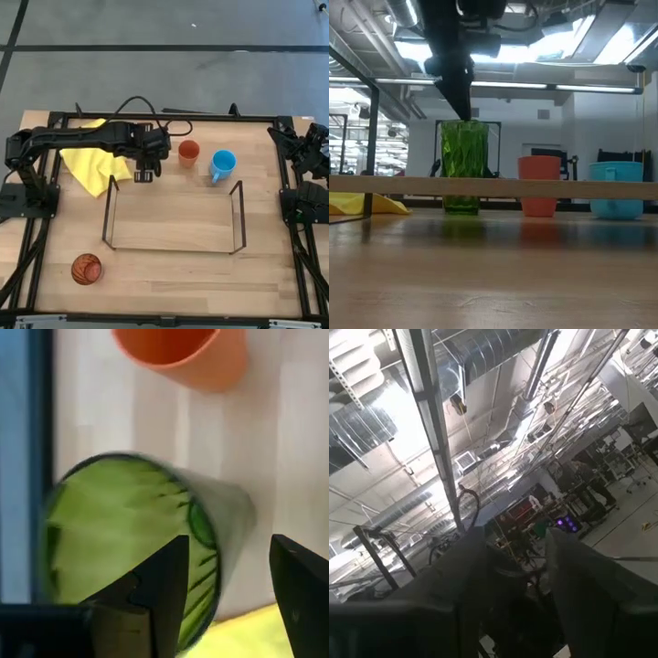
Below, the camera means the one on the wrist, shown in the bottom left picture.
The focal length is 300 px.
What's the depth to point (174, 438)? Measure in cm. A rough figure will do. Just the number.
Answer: 28
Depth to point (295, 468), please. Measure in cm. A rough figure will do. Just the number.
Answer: 23
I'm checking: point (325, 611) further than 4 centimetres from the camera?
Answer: Yes.
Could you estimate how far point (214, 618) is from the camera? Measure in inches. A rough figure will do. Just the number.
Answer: 11
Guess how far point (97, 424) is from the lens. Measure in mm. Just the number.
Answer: 319
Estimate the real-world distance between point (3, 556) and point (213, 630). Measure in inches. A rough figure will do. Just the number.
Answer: 11
